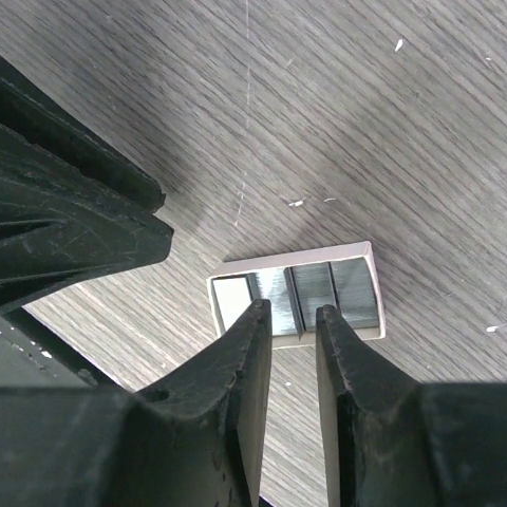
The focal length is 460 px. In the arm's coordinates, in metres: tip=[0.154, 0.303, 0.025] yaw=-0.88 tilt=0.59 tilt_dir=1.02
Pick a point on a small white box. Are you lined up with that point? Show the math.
Small white box: pixel (357, 250)
Going straight down, the gripper lands at: (294, 308)
Offset right in the image ≈ 0.020 m
Offset up in the image ≈ 0.021 m
Image right, in the arm's axes = (cos(yaw), sin(yaw)) = (cos(-0.88), sin(-0.88)) = (0.637, -0.771)
Image up, in the arm's axes = (-sin(yaw), cos(yaw)) = (0.771, 0.637)
Move = offset right * image right + offset up * image up = 0.020 * (0.637, -0.771) + 0.021 * (0.771, 0.637) = (0.029, -0.002) m
New position = tip + move = (0.154, 0.303) + (0.029, -0.002) = (0.183, 0.301) m
Length of the move = sqrt(0.029^2 + (-0.002)^2) = 0.029 m
Lined up (within 0.02 m)? 0.029 >= 0.02, so no
